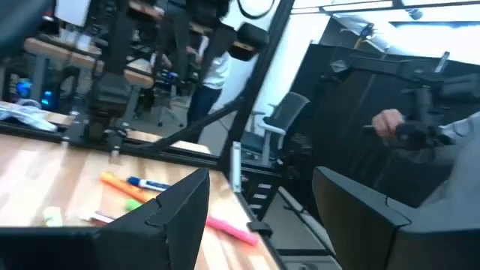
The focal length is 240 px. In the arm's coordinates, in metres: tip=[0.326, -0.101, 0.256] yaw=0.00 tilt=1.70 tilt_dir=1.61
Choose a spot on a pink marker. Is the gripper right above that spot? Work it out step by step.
Pink marker: at (214, 223)
Where the gripper would land: below the image
Error right in the image ≈ 0.010 m
Error up in the image ≈ 0.338 m
Image right, in the arm's axes = (cos(yaw), sin(yaw)) = (cos(0.00), sin(0.00)) = (1.000, 0.000)
Image up, in the arm's axes = (-sin(yaw), cos(yaw)) = (0.000, 1.000)
Move = error right · image right + error up · image up = 0.010 · (1.000, 0.000) + 0.338 · (0.000, 1.000) = (0.010, 0.338) m
Target = tip + move = (0.326, -0.101) + (0.010, 0.338) = (0.336, 0.237) m
Distance to move = √(0.010² + 0.338²) = 0.338 m
Lined up (within 0.02 m)? 0.338 ≥ 0.02, so no
